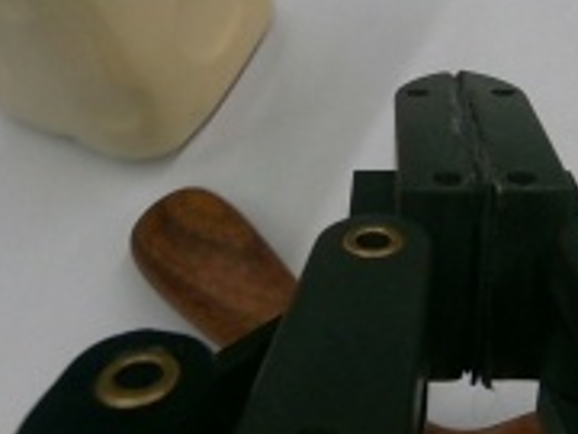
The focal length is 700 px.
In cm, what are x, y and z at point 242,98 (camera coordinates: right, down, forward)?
(-1.5, -4.0, 23.9)

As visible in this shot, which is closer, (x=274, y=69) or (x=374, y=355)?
(x=374, y=355)

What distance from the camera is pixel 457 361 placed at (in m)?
0.08

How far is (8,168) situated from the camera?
0.795 ft

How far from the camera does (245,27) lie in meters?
0.23

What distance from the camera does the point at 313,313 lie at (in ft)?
0.22

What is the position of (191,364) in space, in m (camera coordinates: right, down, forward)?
(-0.008, 0.013, 0.064)

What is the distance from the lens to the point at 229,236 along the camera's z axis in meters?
0.19

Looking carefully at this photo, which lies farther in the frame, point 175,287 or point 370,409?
point 175,287

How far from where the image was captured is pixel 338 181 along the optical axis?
219 mm

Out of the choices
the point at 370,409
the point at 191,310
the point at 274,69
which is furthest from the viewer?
the point at 274,69

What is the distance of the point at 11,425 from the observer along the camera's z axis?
20.5 centimetres

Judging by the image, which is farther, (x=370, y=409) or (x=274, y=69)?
(x=274, y=69)

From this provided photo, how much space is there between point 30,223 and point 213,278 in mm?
77

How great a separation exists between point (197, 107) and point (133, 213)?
38 millimetres

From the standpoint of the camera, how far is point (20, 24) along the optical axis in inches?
6.81

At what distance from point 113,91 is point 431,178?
0.436 feet

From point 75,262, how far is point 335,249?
0.16 meters

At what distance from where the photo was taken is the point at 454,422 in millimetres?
182

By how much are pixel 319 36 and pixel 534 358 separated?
7.20 inches

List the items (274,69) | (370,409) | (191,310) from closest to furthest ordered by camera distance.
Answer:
(370,409) → (191,310) → (274,69)

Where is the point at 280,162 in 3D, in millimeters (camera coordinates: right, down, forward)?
(-2, -18, 225)

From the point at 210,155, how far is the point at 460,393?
0.11 meters
